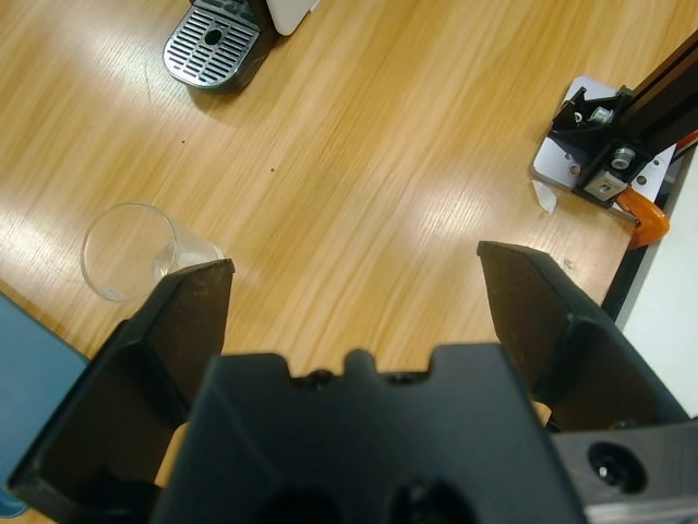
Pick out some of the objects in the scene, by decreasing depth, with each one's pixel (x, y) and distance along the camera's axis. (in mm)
- coffee machine: [220, 45], 309 mm
- blue plastic container: [38, 368], 303 mm
- orange clamp: [653, 224], 275 mm
- black metal bracket: [612, 140], 260 mm

